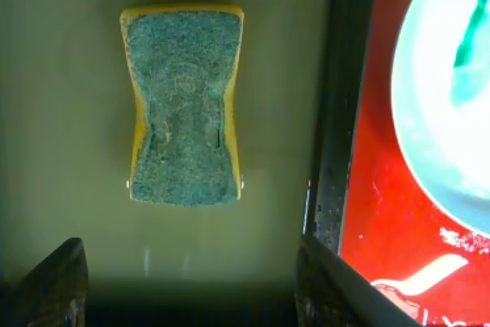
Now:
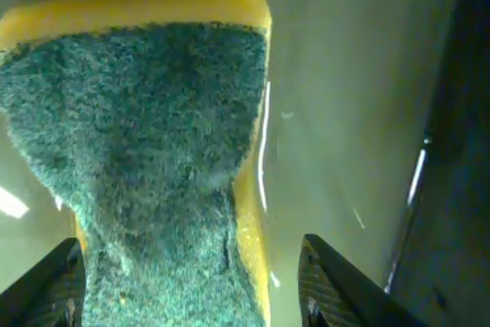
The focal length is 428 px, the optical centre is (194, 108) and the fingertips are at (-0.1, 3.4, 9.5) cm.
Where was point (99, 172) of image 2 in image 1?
[164, 77]
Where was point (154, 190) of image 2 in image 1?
[189, 84]
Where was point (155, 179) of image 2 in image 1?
[190, 78]
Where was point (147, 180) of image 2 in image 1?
[187, 78]
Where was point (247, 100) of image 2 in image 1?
[232, 43]
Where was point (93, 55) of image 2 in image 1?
[171, 20]
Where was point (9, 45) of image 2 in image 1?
[134, 15]
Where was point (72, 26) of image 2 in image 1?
[165, 11]
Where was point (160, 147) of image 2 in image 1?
[194, 63]
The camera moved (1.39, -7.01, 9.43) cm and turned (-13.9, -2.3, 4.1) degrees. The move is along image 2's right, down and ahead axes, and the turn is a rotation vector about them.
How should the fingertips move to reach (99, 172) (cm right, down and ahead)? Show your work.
In image 1: (164, 77)
Lens distortion: small
With the camera's turn undone = (164, 77) rotated by (13.9, 2.3, -4.1) degrees = (174, -29)
Shift in y = -29 - 172 = -201 px
Pixels from centre = -29 - 108 = -137 px
Depth = (focal length * move down - pixels from centre * move ahead) / shift = (428 * (-7.01) - (-137) * 9.43) / (-201) = (-3000.28 - (-1291.91)) / (-201) = -1708.37 / (-201) = 8.5 cm
Right of the camera = (x - centre x) * depth / focal length = (99 - 194) * 8.5 / 428 = -1.9 cm
Down from the camera = (y - centre y) * depth / focal length = (172 - 108) * 8.5 / 428 = 1.3 cm
From the fingertips = (right, down, depth) - fingertips = (-1.9, 1.3, 8.5) - (-0.1, 3.4, 9.5) = (-1.8, -2.1, -1.0) cm
Is that point where the fingertips would close? no
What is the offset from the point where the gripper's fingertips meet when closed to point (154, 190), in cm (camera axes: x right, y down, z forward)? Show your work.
In image 1: (189, 84)
Lens distortion: small
With the camera's turn undone = (189, 84) rotated by (13.9, 2.3, -4.1) degrees = (201, -24)
Shift in y = -24 - 190 = -214 px
Pixels from centre = -24 - 108 = -132 px
Depth = (focal length * move down - pixels from centre * move ahead) / shift = (428 * (-7.01) - (-132) * 9.43) / (-214) = (-3000.28 - (-1244.76)) / (-214) = -1755.52 / (-214) = 8.2 cm
Right of the camera = (x - centre x) * depth / focal length = (154 - 194) * 8.2 / 428 = -0.8 cm
Down from the camera = (y - centre y) * depth / focal length = (190 - 108) * 8.2 / 428 = 1.6 cm
From the fingertips = (right, down, depth) - fingertips = (-0.8, 1.6, 8.2) - (-0.1, 3.4, 9.5) = (-0.7, -1.8, -1.3) cm
Is that point where the fingertips would close? no
